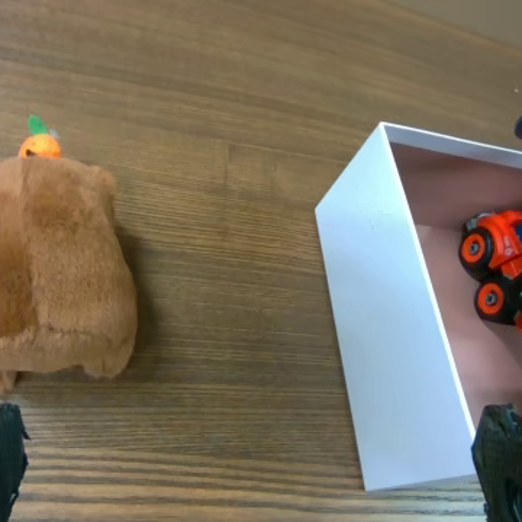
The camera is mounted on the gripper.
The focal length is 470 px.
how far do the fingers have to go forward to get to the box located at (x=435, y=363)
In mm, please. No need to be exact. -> 95mm
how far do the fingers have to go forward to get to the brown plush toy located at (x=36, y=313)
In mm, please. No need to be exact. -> 80mm
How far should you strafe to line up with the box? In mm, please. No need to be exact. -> 82mm to the right
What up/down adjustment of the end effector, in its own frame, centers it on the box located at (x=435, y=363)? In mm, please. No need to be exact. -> 59mm down
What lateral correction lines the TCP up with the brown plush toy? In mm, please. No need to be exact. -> 81mm to the left
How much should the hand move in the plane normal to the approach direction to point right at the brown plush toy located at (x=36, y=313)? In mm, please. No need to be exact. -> 81mm to the left, then 24mm down
